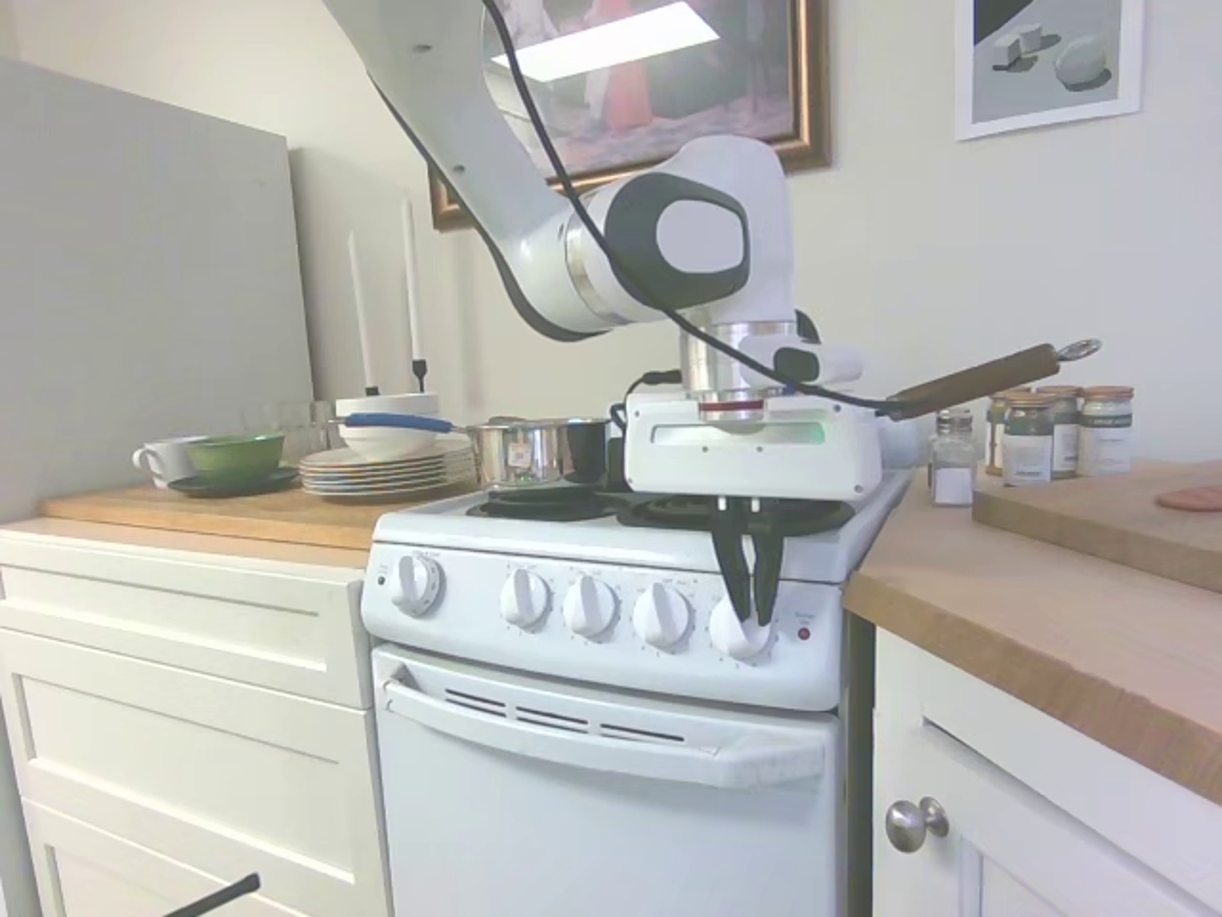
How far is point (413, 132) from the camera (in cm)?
49.7
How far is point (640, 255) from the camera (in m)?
0.453
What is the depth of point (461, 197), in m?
0.525
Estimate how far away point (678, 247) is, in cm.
46.0
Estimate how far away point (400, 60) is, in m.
0.430
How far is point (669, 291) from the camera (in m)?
0.465
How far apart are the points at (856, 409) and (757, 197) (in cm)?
15.8
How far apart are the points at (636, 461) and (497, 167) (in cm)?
24.2
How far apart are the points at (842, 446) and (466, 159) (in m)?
0.317
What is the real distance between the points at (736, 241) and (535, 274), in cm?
14.1
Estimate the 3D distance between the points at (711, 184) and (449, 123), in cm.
17.4
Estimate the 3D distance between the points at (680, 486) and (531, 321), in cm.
16.9
